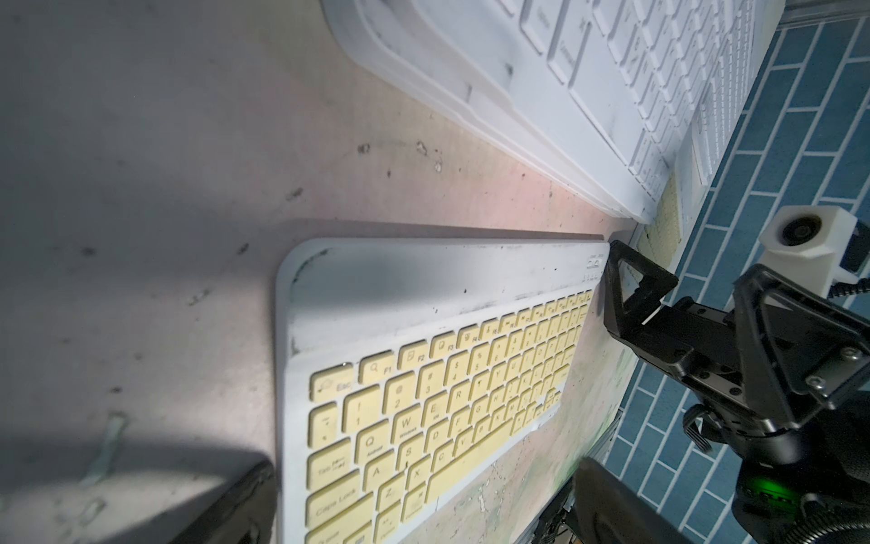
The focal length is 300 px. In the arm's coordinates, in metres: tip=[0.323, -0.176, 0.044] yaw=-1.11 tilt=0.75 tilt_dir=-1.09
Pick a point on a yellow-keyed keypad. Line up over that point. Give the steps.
Yellow-keyed keypad: at (412, 414)
Spot straight below the gripper: (380, 414)
Gap right in the picture: about 0.015 m
Gap up in the picture: about -0.011 m
Picture right, in the arm's axes = (cos(yaw), sin(yaw)) = (cos(-1.11), sin(-1.11)) = (0.445, -0.896)
Picture up, in the arm's axes = (-sin(yaw), cos(yaw)) = (0.896, 0.445)
Move = gap right * picture right + gap up * picture up = 0.015 * (0.445, -0.896) + (-0.011) * (0.896, 0.445) = (-0.003, -0.018) m
Goal = tip + move = (0.323, -0.176) + (-0.003, -0.018) = (0.320, -0.194) m
Distance to move = sqrt((-0.003)^2 + (-0.018)^2) = 0.018 m
Lined up before the move (within 0.02 m)? 0.018 < 0.02, so yes
